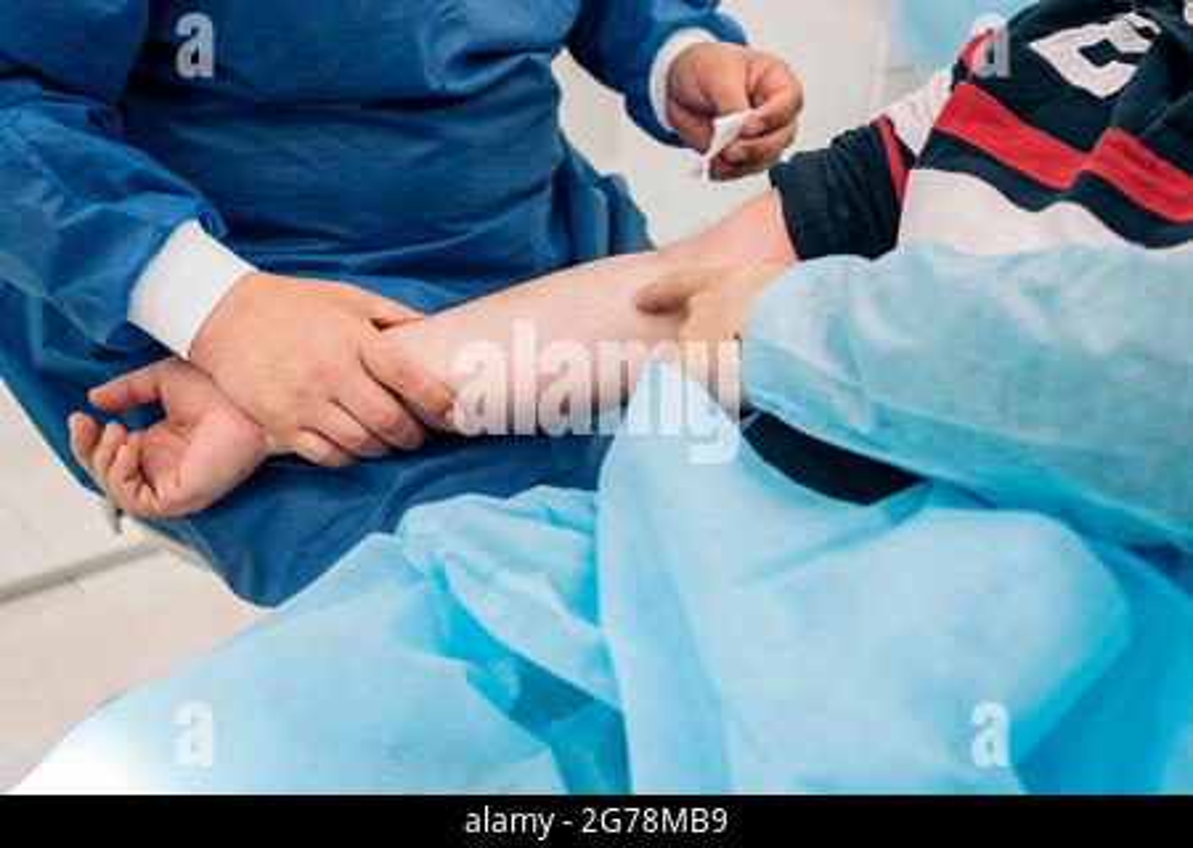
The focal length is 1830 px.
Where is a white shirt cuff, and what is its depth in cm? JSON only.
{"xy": [184, 287], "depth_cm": 121.5}
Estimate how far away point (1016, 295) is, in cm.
97.1
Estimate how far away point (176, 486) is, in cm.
125.5
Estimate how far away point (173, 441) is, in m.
1.29
